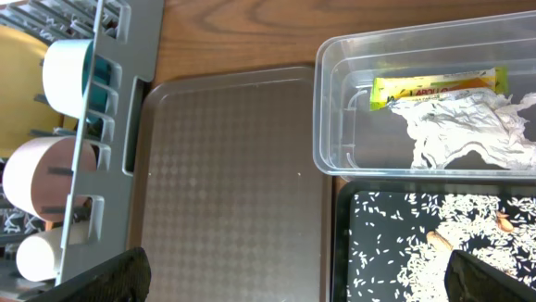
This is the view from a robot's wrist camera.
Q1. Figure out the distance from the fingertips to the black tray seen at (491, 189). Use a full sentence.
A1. The distance separating the black tray from the fingertips is 29.9 cm.

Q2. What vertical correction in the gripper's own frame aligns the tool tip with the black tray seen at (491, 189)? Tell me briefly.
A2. The gripper should go 8.1 cm down.

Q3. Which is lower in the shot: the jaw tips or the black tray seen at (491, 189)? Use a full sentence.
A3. The jaw tips are lower in the shot.

